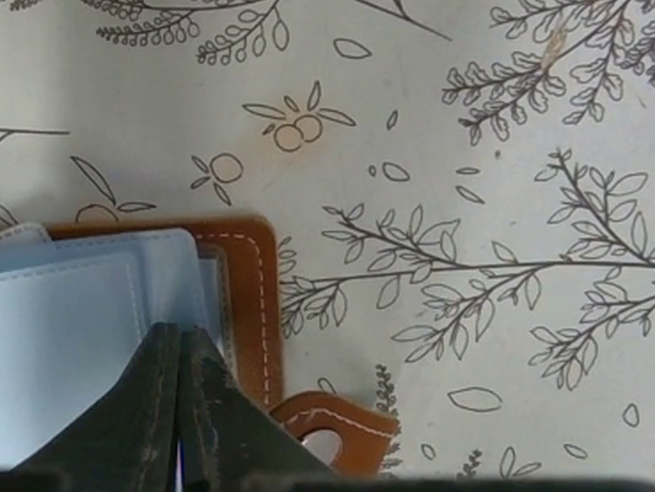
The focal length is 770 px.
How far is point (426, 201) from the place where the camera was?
5.78 inches

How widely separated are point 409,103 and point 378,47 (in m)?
0.011

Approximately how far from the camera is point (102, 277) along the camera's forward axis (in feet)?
0.449

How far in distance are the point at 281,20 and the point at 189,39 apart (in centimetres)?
1.6

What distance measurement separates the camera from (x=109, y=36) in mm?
132

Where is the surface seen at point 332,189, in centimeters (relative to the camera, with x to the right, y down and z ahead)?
(0.0, -1.1, 14.5)

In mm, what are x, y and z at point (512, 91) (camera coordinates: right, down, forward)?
(31, -27, 141)

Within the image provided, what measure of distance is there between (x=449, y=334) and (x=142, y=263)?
0.202 feet

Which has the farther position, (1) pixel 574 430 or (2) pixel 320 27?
(1) pixel 574 430

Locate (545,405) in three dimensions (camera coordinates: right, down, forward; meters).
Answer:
(0.042, 0.032, 0.163)

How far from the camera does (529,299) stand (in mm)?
155

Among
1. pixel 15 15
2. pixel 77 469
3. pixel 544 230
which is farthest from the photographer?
pixel 544 230

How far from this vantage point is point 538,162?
14.5 cm

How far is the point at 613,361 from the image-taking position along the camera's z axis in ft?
0.526

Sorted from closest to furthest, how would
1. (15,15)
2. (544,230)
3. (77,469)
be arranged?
(77,469) < (15,15) < (544,230)

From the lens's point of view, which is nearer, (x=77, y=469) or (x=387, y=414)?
(x=77, y=469)

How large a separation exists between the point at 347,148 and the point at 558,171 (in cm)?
3.8

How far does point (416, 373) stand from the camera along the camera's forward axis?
0.523 ft

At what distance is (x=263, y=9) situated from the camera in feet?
0.436

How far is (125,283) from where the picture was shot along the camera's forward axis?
0.139m

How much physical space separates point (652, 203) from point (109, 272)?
0.099 m

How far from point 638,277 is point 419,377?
4.4cm
